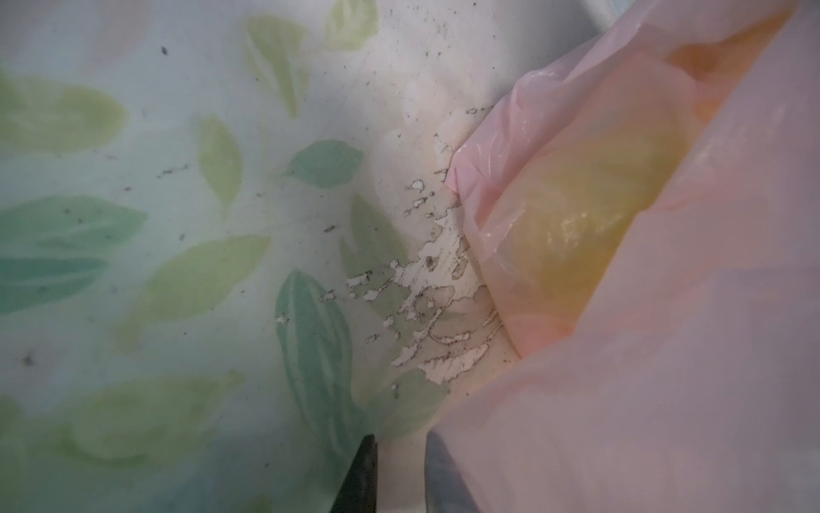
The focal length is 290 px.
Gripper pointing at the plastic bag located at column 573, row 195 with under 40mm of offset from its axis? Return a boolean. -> false
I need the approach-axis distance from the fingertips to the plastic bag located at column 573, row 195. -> Around 33mm forward.
